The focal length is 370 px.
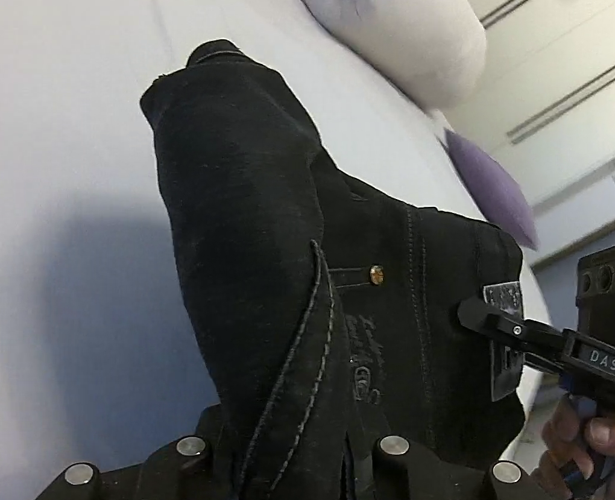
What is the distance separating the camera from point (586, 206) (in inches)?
75.16

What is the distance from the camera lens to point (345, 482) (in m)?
0.071

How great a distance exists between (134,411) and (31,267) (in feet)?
0.374

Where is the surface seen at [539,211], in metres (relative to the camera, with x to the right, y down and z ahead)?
(1.543, -0.291, 2.109)

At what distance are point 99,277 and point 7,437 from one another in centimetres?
12.3

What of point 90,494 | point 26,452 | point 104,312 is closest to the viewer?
point 90,494

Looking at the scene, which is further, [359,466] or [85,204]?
[85,204]

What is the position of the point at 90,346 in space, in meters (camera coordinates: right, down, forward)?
(-0.134, 0.057, 0.195)

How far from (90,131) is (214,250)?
0.275 metres

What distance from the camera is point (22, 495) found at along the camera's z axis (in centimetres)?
11.9

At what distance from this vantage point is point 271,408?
0.227ft

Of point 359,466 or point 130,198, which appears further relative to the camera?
point 130,198

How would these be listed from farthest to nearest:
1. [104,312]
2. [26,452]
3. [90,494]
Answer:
[104,312] > [26,452] > [90,494]

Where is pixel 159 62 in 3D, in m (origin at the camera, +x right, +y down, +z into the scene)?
(-0.175, -0.233, 0.384)

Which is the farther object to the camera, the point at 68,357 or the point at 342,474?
the point at 68,357

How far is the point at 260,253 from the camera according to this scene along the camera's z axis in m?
0.078

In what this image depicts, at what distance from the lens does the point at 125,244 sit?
0.813ft

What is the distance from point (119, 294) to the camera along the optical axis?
227mm

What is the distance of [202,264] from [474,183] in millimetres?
1088

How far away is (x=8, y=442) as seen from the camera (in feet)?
0.424

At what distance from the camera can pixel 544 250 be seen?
2.163m

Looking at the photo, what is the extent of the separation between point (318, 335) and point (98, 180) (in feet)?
0.844

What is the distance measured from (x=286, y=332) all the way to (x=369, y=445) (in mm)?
36
